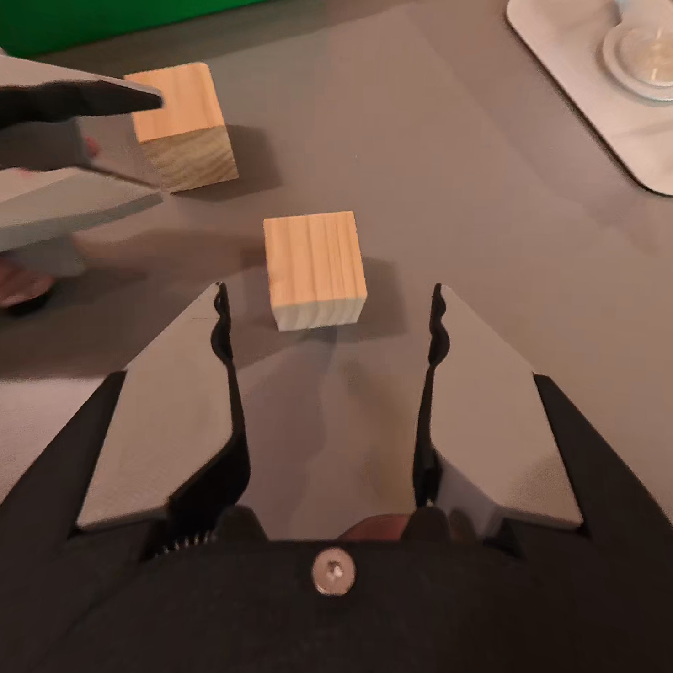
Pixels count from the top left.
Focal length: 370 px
How far is the point at 524,443 from me, looking through this camera?
a. 3.9 cm b. 7.4 cm c. 2.0 cm
b. 7.4 cm
How far is the point at 564,188 from me, looking through this camera?
a. 51.7 cm b. 27.5 cm c. 182.8 cm d. 97.2 cm
b. 27.5 cm
How far is the point at 66,434 from me, looking through this camera?
a. 3.7 cm b. 7.4 cm
b. 7.4 cm
How far is the point at 13,151 from me, looking through this camera?
a. 3.8 cm b. 15.6 cm c. 7.7 cm
b. 15.6 cm
How far is the point at 32,405 from me, looking through this camera?
a. 21.5 cm b. 10.4 cm c. 5.0 cm d. 2.4 cm
a. 21.5 cm
How far is the point at 499,31 from me, looking through this camera?
a. 15.2 cm b. 129.7 cm c. 31.0 cm d. 63.4 cm
c. 31.0 cm
is the camera less than 14 cm away from the point at 304,74
a. No b. Yes
a. No
